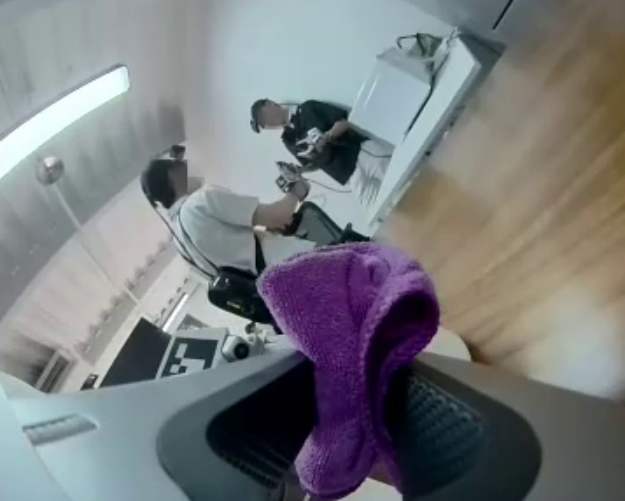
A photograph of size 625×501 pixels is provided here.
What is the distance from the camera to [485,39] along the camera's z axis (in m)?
0.84

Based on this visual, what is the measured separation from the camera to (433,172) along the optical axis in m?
0.50

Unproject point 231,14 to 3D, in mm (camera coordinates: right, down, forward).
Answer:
(-705, -1800, 1597)

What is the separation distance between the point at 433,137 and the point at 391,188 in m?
0.23

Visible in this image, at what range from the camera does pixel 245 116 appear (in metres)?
2.28

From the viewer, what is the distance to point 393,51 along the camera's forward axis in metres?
0.92

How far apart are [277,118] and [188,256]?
1.30m

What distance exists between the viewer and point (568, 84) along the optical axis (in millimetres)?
153

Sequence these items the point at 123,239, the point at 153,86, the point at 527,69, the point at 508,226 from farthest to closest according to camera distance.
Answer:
the point at 123,239
the point at 153,86
the point at 527,69
the point at 508,226

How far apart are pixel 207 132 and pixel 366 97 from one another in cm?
225.6

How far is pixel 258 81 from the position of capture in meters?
1.96

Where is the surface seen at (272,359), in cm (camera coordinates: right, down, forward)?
(-1.5, 3.8, 9.0)

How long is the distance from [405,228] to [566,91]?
0.38 metres

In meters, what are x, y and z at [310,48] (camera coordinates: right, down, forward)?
(-0.058, -1.431, 1.578)

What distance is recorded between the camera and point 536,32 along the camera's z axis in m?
0.23

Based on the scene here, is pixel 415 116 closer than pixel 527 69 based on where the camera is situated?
No

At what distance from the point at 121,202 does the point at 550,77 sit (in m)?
3.55

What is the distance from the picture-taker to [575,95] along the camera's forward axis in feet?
0.47

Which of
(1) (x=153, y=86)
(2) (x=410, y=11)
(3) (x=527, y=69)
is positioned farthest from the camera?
(1) (x=153, y=86)

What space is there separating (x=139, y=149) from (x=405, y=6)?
2.82 metres

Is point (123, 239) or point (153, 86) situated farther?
point (123, 239)

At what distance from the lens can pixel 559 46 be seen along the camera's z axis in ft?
0.57

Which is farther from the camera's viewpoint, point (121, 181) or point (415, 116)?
point (121, 181)
